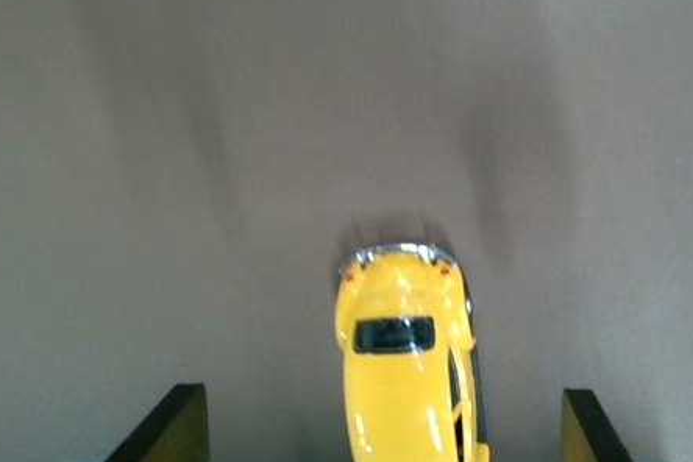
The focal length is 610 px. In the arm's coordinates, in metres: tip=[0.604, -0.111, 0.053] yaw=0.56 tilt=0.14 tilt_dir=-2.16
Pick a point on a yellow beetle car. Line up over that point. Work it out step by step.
Yellow beetle car: at (406, 408)
Going straight down, the gripper lands at: (402, 367)
Gap right in the image ≈ 0.001 m
Gap up in the image ≈ -0.013 m
Image right, in the arm's axes = (cos(yaw), sin(yaw)) = (cos(0.56), sin(0.56)) = (0.847, 0.531)
Image up, in the arm's axes = (-sin(yaw), cos(yaw)) = (-0.531, 0.847)
Move = gap right · image right + gap up · image up = 0.001 · (0.847, 0.531) + (-0.013) · (-0.531, 0.847) = (0.008, -0.010) m
New position = tip + move = (0.604, -0.111) + (0.008, -0.010) = (0.612, -0.121) m
Length of the move = √(0.008² + (-0.010)²) = 0.013 m
Lined up before the move (within 0.02 m)? 0.013 < 0.02, so yes
